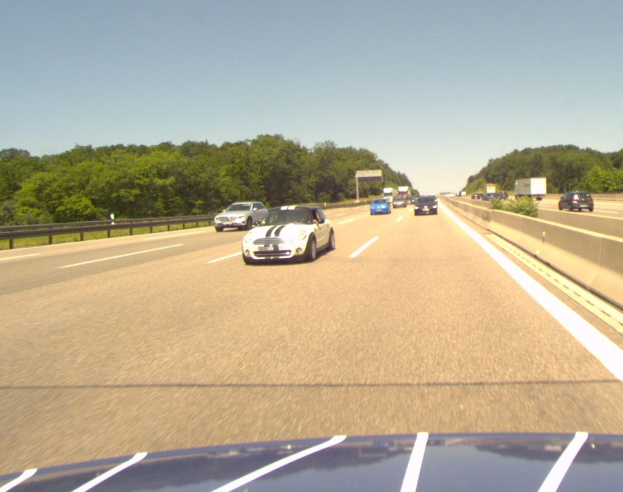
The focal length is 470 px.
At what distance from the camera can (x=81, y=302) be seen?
371 inches

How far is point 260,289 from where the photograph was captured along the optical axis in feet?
30.4

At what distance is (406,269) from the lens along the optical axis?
10.4 meters

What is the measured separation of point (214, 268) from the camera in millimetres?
12658

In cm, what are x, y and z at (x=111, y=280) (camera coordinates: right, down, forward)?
(-410, 68, 1173)

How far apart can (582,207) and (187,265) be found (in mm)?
25267

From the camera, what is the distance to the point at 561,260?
799 cm

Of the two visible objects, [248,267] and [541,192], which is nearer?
[248,267]

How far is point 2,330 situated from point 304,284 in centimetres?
441

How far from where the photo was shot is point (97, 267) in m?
14.5

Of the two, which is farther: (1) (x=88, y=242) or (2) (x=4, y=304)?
(1) (x=88, y=242)

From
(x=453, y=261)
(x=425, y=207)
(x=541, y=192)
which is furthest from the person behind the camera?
(x=541, y=192)

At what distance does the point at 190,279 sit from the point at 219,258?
3.64 m

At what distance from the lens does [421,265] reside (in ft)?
35.7

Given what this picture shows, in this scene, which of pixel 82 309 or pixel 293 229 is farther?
pixel 293 229

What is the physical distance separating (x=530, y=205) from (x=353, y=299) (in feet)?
40.8

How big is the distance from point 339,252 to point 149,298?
637 centimetres

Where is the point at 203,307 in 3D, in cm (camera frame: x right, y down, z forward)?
(-154, 93, 809)

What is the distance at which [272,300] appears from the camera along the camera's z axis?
26.8 ft

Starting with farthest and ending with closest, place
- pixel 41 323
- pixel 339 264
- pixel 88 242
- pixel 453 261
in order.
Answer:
pixel 88 242 > pixel 339 264 > pixel 453 261 > pixel 41 323

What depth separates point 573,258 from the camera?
747 centimetres

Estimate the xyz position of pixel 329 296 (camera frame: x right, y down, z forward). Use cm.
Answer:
(40, 84, 828)

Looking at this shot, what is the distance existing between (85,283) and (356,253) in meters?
6.45
